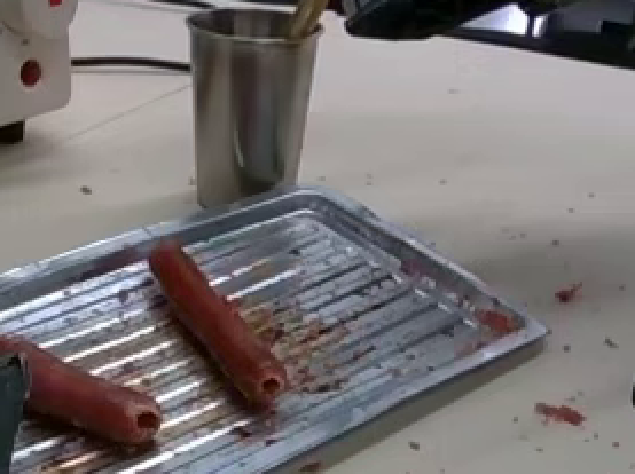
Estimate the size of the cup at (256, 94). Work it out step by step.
Real span ≈ 8.0 cm
Edges: (253, 10), (261, 191)
Span in the image = sqrt((261 - 253)^2 + (191 - 10)^2) = 181 px
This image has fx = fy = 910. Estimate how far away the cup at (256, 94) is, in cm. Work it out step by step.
Distance from the camera = focal length * real span / span in the image = 910 * 8.0 / 181 = 40.2 cm
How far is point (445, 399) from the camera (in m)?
0.29
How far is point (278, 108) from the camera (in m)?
0.40
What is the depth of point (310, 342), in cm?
31.6
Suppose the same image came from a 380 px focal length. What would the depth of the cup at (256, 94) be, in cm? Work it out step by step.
Distance from the camera = focal length * real span / span in the image = 380 * 8.0 / 181 = 16.8 cm
